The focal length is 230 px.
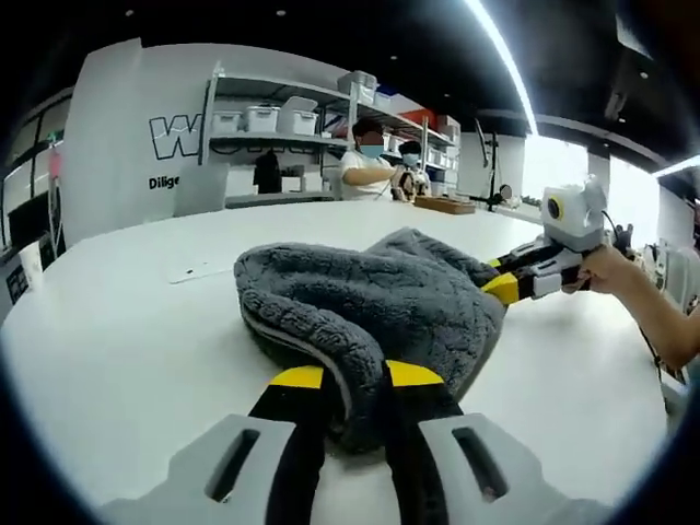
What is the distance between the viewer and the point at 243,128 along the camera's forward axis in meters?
1.677

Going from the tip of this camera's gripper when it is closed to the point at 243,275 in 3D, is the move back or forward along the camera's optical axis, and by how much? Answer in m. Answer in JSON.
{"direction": "forward", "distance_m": 0.024}

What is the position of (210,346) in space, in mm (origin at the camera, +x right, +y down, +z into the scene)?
(-113, 66, 148)

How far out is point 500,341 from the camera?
0.173m

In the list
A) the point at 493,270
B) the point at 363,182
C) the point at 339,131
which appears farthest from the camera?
the point at 339,131

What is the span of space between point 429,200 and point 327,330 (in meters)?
1.158

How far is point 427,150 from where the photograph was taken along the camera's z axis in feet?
10.818

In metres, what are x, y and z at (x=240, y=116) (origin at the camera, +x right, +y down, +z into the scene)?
(-1.024, -1.303, 1.589)

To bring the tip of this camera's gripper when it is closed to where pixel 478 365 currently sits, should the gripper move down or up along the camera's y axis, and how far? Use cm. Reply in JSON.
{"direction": "down", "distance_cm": 2.4}

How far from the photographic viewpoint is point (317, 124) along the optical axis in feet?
8.360

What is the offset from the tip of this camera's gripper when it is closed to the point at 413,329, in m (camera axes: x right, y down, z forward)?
(0.037, -0.011, 0.004)

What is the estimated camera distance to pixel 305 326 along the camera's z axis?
105mm

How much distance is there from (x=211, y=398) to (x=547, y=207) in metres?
0.348

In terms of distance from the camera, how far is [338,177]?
4.874 ft

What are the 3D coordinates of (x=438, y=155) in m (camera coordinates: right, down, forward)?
(1.473, -1.880, 3.611)

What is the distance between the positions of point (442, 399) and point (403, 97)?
15.482 ft

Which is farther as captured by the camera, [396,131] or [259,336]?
[396,131]

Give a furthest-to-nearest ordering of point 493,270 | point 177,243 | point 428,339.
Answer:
point 177,243 → point 493,270 → point 428,339

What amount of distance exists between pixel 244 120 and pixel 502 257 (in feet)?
7.103

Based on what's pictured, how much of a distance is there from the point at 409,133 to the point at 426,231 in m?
3.784

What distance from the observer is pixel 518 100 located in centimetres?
270.2

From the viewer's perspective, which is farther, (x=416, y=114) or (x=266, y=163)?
(x=416, y=114)

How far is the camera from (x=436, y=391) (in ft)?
0.248

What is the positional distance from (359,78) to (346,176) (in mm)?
1784

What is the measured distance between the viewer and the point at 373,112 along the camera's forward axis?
98.59 inches

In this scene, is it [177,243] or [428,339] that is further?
[177,243]

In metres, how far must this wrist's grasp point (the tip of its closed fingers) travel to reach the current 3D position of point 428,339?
0.047
